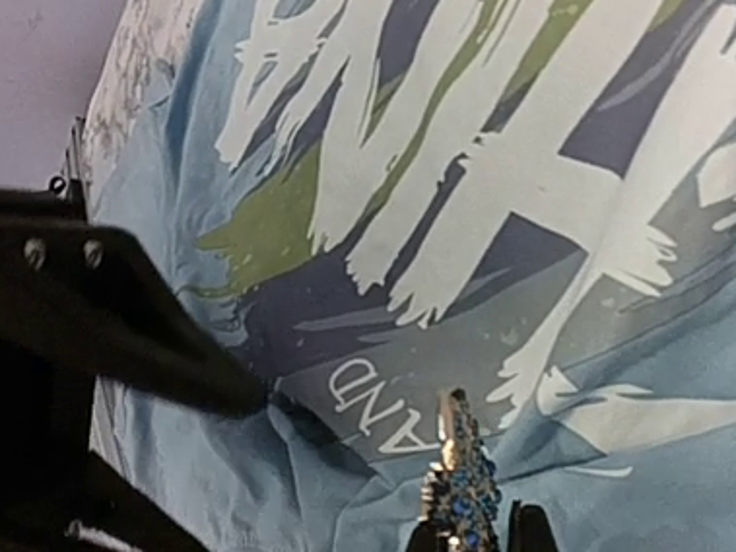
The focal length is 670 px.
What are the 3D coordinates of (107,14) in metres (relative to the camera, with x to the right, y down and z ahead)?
(-0.298, -0.282, 0.674)

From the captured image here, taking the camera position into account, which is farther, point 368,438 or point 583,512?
point 368,438

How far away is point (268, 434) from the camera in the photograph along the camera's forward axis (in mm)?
239

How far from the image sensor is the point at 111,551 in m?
0.147

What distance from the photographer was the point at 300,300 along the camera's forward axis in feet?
0.770

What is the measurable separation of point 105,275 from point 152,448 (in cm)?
20.8

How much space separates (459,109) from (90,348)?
115mm

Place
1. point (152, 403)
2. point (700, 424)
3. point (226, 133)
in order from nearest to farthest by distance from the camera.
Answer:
point (700, 424) → point (226, 133) → point (152, 403)

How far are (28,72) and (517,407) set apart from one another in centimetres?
71.8

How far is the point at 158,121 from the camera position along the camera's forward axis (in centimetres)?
42.4

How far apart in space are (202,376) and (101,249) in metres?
0.055

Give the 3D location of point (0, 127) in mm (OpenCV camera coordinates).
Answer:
(-435, -161, 696)

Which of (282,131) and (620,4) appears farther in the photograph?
(282,131)

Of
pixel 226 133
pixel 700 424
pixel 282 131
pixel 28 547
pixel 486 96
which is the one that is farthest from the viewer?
pixel 226 133

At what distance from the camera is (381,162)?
0.694ft

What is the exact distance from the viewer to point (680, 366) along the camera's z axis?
0.385 feet

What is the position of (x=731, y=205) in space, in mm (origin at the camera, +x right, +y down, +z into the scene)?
(66, -12, 109)

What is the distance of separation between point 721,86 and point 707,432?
0.211 feet

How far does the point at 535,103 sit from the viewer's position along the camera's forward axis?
0.525 ft

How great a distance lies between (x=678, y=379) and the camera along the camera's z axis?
11.7cm

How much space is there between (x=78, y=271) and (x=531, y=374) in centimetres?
11.6

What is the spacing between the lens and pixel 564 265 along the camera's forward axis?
0.148 metres

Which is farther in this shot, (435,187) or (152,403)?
(152,403)
